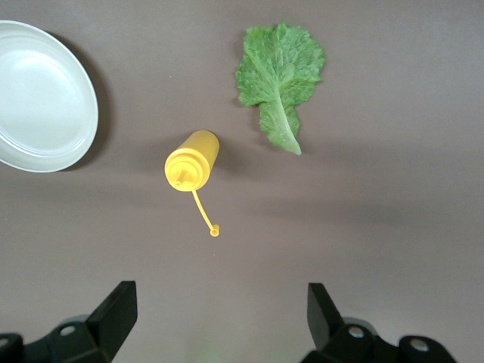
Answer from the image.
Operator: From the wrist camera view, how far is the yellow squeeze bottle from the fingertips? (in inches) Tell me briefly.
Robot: 6.2 in, roughly.
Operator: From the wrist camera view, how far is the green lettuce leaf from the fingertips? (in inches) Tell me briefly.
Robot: 12.1 in, roughly.
